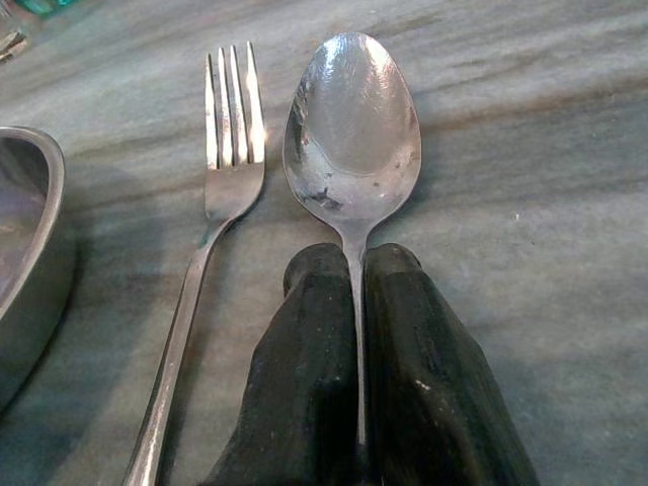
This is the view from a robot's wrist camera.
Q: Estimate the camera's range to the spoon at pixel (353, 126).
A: 0.124 metres
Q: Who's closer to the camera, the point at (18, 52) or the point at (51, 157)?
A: the point at (51, 157)
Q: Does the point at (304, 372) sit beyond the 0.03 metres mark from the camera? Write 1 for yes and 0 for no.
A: 1
